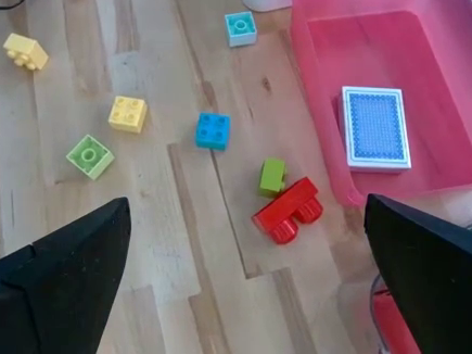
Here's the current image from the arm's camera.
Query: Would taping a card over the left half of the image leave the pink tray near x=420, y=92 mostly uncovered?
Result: Yes
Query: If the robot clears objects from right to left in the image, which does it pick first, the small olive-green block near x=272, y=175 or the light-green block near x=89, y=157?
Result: The small olive-green block
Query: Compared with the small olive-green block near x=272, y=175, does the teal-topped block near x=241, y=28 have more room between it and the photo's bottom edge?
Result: Yes
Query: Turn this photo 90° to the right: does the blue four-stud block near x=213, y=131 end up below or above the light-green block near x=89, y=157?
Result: Below
